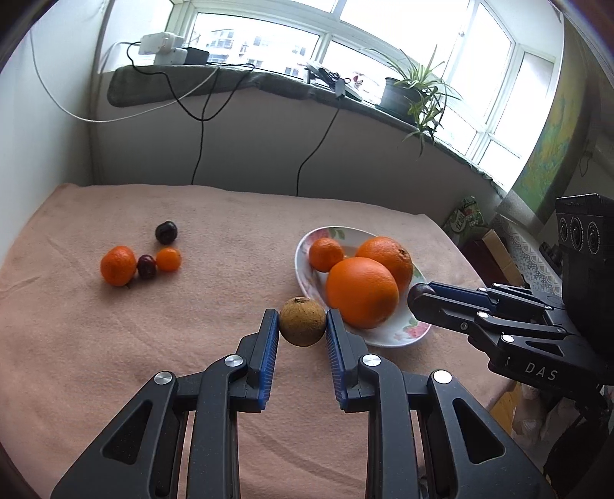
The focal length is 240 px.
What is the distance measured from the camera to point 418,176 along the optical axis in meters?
0.638

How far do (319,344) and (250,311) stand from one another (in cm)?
7.3

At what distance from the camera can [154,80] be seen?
11.21 inches

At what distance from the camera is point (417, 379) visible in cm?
7.0

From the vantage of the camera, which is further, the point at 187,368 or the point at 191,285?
the point at 191,285

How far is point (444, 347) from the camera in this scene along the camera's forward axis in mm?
245

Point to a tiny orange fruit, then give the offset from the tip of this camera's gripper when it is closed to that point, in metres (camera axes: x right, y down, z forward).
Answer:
[168,259], offset (-0.136, -0.031, 0.082)

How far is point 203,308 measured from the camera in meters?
0.204

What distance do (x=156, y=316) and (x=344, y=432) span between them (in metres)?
0.193

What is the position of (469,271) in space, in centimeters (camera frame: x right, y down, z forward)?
(36.1, 3.5, 41.7)

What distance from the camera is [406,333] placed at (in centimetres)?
22.0

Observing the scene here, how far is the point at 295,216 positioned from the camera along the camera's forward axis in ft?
1.185

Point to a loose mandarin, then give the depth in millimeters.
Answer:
[118,266], 171 millimeters

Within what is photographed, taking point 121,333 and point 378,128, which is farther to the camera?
point 378,128

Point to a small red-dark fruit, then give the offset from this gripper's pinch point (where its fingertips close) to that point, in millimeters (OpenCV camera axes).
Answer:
(147, 266), offset (-154, -24, 68)

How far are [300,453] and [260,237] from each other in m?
0.246

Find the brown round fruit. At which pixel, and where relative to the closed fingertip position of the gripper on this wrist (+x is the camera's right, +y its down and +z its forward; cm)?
(302, 321), offset (0.0, -0.3, -2.2)

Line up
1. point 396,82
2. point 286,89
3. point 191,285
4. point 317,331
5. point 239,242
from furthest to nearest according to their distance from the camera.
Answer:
point 396,82 → point 286,89 → point 239,242 → point 191,285 → point 317,331

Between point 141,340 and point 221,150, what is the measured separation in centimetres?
40.0

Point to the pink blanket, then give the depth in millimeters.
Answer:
[115, 346], 142 millimeters

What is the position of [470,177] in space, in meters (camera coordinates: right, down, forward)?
(0.646, -0.302, 0.704)

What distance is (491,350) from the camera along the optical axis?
0.280 ft
